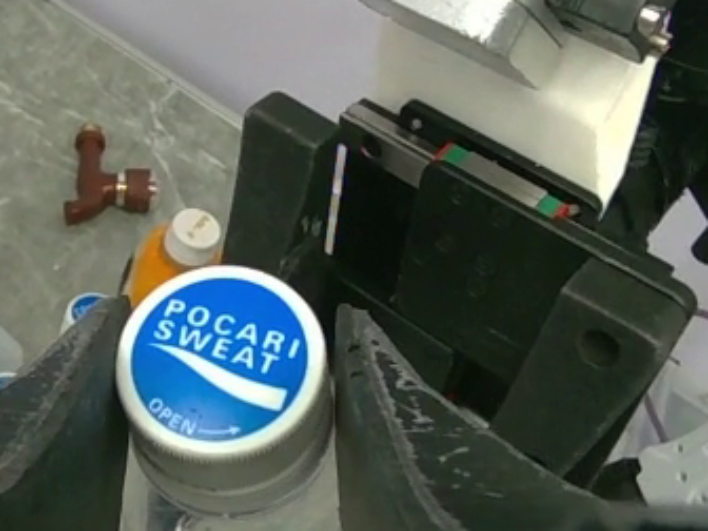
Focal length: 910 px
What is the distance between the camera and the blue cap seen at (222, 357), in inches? Approximately 4.9 inches
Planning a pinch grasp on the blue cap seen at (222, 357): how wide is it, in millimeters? Approximately 28 millimeters
